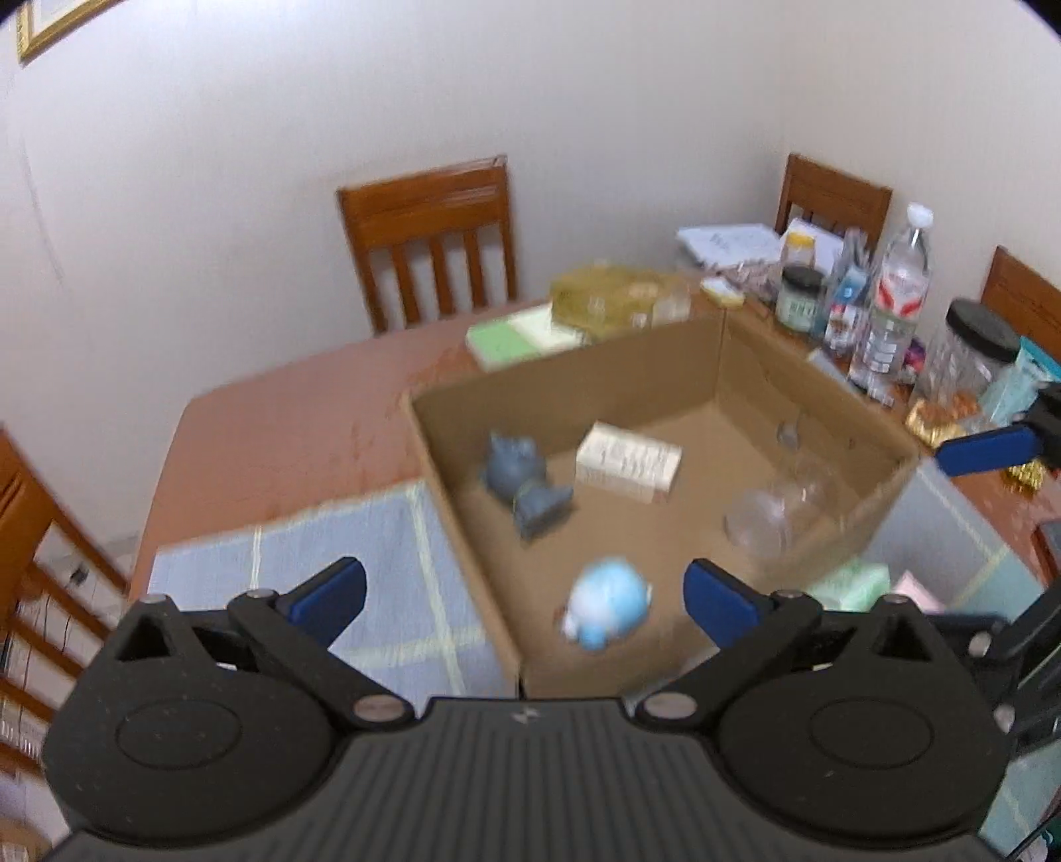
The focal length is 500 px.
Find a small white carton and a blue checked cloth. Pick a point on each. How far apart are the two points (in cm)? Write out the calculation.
Small white carton: at (630, 460), depth ≈ 38.3 cm
Blue checked cloth: at (285, 563), depth ≈ 35.6 cm
Gap across the image ≈ 28.7 cm
Depth gap = 38.3 − 35.6 = 2.7 cm
Total distance = √(gap across the image² + depth gap²) = √(28.7² + 2.7²) = 28.8 cm
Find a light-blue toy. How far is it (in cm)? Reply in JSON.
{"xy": [606, 607], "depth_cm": 27.1}
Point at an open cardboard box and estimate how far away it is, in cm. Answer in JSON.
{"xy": [569, 378], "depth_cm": 37.7}
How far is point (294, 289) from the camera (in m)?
1.035
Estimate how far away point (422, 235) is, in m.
1.015
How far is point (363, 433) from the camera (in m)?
0.479
